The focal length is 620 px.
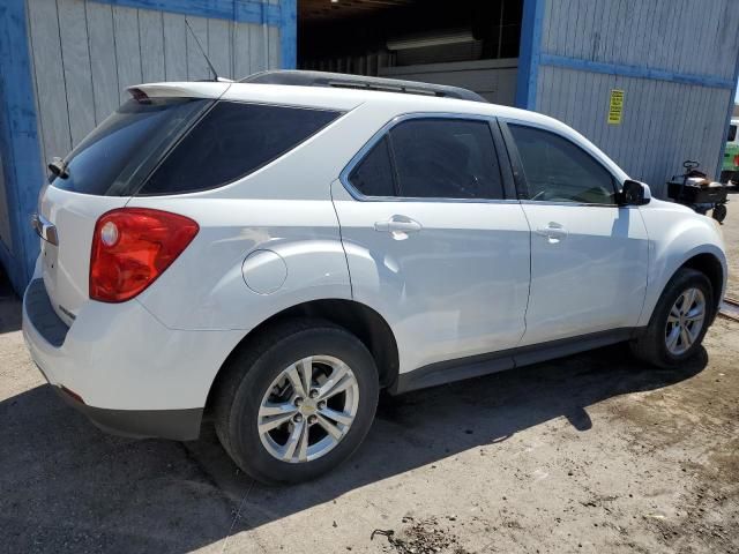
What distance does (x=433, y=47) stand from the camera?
39.1ft

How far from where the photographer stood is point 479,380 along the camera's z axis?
4.29 metres

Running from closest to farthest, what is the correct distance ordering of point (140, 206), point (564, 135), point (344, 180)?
point (140, 206), point (344, 180), point (564, 135)

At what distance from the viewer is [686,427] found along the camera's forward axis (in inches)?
146

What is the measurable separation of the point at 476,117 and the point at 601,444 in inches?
76.9

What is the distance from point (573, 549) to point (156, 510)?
5.90ft

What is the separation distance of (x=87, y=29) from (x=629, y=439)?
5.16 m

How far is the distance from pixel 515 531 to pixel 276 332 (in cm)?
135

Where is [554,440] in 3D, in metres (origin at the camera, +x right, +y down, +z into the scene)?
(1.04, 0.92, 3.48)

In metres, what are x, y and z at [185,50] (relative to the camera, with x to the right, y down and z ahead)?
(-1.69, -2.08, 5.66)

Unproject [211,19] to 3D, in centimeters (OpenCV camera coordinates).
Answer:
(-146, -239, 573)

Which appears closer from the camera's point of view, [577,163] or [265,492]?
[265,492]

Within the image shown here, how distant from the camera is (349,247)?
2.77 m

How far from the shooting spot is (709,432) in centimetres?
366

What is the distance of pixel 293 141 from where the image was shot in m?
2.75

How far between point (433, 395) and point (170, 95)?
2.41m

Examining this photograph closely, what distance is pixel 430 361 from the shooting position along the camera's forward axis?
3227 mm

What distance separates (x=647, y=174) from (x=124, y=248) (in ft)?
35.2

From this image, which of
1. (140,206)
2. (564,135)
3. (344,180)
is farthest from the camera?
(564,135)

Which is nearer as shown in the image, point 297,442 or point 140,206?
point 140,206

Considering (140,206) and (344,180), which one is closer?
(140,206)

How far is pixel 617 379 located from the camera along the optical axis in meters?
4.38

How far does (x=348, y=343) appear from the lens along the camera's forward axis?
2855mm
